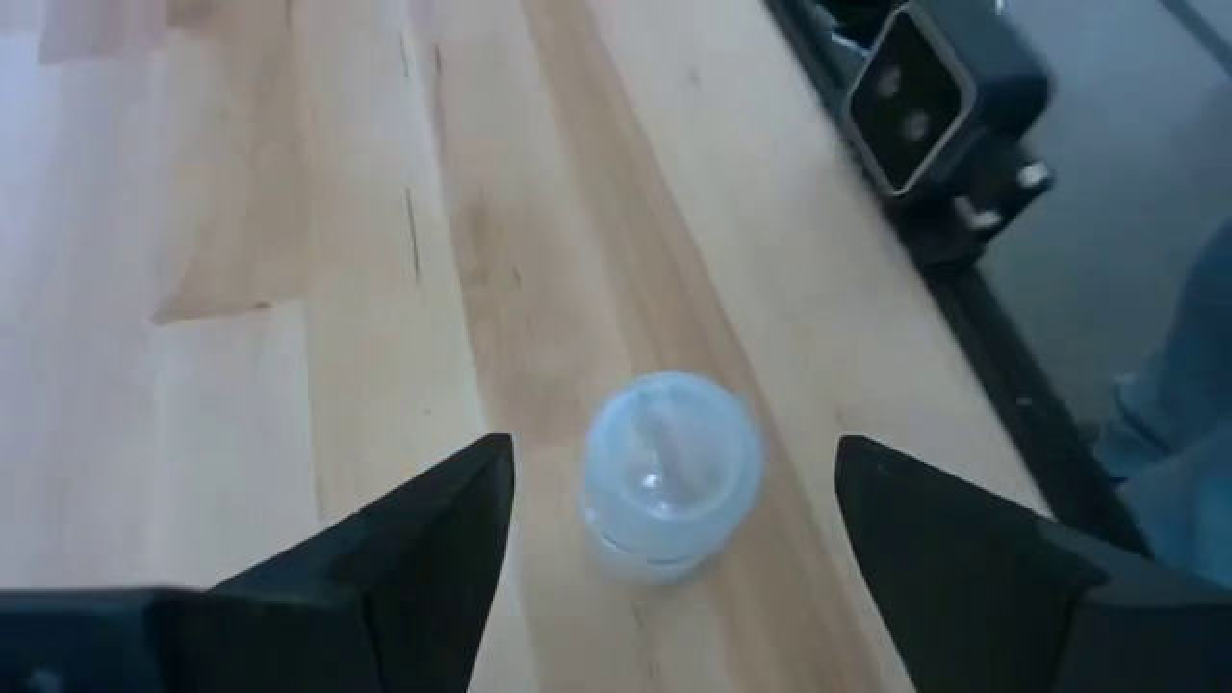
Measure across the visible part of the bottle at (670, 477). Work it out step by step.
Actual size ≈ 3.3 cm
Edge pixels: (585, 469), (759, 486)
Apparent size = √((759 - 585)² + (486 - 469)²) = 175 px
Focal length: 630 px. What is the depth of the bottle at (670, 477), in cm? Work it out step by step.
Distance = focal length × actual size / apparent size = 630 × 3.3 / 175 = 11.9 cm
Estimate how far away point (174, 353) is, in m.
0.18
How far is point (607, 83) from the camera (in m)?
0.24
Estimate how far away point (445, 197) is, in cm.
21.5
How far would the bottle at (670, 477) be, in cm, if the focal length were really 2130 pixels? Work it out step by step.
Distance = focal length × actual size / apparent size = 2130 × 3.3 / 175 = 40.2 cm
